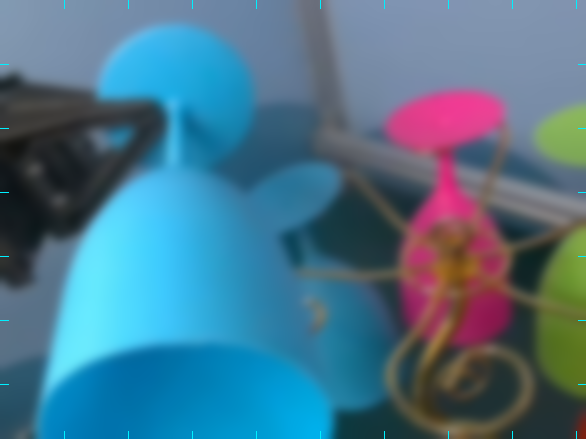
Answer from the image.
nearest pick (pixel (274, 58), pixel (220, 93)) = pixel (220, 93)
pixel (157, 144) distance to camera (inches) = 11
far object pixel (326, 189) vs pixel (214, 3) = pixel (214, 3)
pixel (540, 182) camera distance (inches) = 32
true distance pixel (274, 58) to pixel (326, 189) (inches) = 22
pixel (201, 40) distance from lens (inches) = 11
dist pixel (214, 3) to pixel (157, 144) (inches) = 24
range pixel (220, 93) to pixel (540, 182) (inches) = 25
